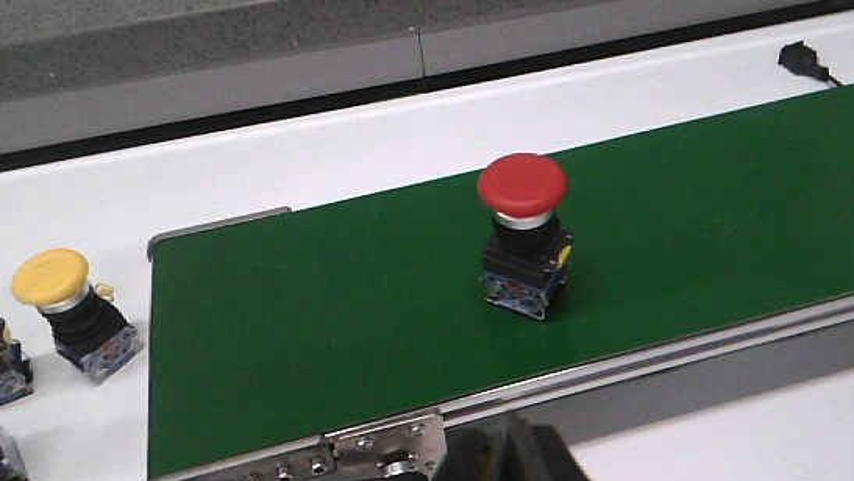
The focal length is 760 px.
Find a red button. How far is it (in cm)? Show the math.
Position in the image: (522, 185)
Edges: (478, 185), (567, 185)
Span in the image = 567 - 478 = 89 px
True span ≈ 3.7 cm
Depth = focal length · true span / span in the image = 760 · 3.7 / 89 = 31.6 cm
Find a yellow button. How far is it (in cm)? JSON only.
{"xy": [50, 278], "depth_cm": 40.1}
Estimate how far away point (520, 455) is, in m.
0.107
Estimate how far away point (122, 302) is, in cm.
48.6
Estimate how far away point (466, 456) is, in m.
0.106
